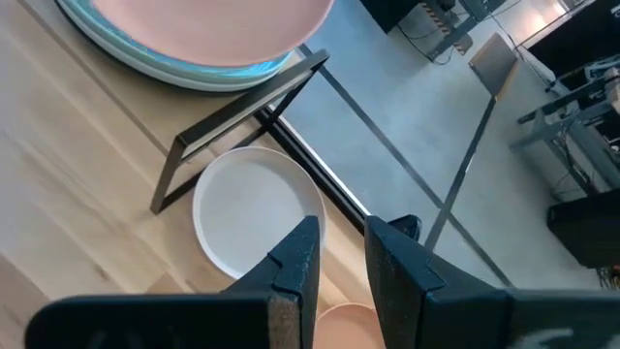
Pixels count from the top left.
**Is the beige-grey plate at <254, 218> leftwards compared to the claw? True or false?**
True

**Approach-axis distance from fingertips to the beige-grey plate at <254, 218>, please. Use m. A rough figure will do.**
Approx. 0.28 m

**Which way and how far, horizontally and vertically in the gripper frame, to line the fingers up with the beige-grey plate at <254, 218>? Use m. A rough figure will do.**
Left by 0.09 m, then down by 0.15 m

